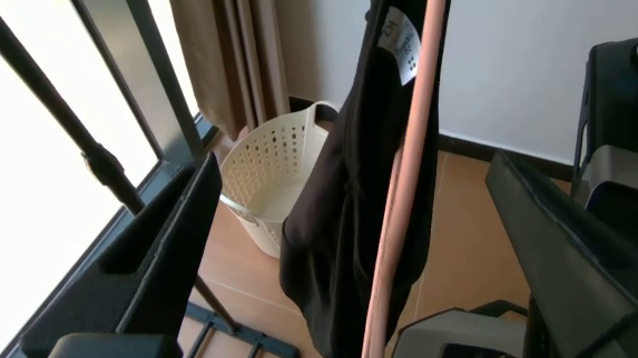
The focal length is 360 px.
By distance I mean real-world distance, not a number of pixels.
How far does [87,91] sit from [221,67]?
39.5cm

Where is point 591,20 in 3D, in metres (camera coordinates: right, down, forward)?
(0.747, -0.435, 0.951)

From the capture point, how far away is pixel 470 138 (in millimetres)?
1412

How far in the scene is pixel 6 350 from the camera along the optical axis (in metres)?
1.041

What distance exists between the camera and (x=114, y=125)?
3.896ft

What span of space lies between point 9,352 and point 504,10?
5.662ft

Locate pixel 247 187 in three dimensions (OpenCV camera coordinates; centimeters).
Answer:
(-24.3, 2.8, 123.9)

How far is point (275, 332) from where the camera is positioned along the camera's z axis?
3.538 ft

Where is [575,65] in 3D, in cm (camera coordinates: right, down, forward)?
(77.7, -34.7, 105.6)

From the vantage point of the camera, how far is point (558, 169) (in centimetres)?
135.2

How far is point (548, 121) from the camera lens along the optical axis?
123.2 centimetres

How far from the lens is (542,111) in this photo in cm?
121.0

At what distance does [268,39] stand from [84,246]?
92.3cm

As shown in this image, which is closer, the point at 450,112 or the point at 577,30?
the point at 577,30

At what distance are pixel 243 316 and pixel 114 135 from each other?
0.728 metres

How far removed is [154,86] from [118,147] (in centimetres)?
29.2

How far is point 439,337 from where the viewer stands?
84.9cm

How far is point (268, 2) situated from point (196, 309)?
0.952m

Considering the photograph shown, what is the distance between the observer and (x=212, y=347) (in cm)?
105.0
